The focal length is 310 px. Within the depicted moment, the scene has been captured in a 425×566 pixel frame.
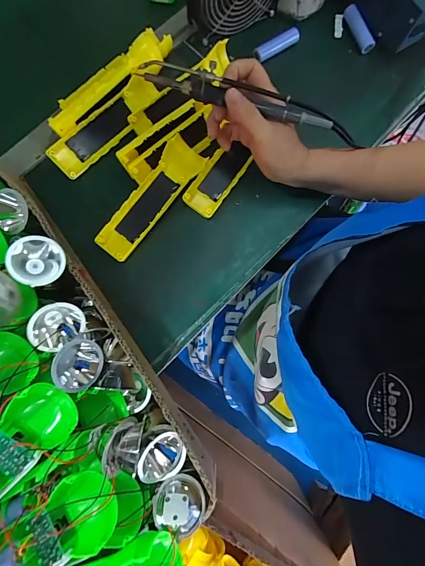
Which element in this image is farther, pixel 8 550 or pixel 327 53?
pixel 327 53

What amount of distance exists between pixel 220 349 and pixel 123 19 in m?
0.659

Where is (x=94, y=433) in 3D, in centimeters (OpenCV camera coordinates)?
(-9.7, 12.3, 26.6)

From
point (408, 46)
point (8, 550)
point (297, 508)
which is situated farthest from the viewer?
point (297, 508)

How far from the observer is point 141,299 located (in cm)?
37.8

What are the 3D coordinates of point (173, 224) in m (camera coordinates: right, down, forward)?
(-0.048, -0.075, 0.381)

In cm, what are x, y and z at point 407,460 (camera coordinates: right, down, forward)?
(9.7, 8.8, 15.9)

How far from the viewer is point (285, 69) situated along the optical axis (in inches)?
16.77

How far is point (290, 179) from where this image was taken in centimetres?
34.6

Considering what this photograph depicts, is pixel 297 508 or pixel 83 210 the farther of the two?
pixel 297 508

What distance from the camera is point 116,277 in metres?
0.377

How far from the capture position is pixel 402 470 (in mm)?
159

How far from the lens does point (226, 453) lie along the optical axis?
75.5 centimetres

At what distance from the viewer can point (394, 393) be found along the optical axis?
0.177 meters

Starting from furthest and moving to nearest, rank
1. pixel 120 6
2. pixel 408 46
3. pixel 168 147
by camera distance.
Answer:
pixel 120 6 > pixel 408 46 > pixel 168 147

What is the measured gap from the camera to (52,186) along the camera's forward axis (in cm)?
38.5

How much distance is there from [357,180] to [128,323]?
314mm

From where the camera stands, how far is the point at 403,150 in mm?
336

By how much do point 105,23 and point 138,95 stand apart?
40.2 cm

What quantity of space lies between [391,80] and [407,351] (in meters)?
0.430

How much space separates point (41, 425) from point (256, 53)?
19.34 inches

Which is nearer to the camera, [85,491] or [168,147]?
[85,491]

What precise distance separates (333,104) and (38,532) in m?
0.604
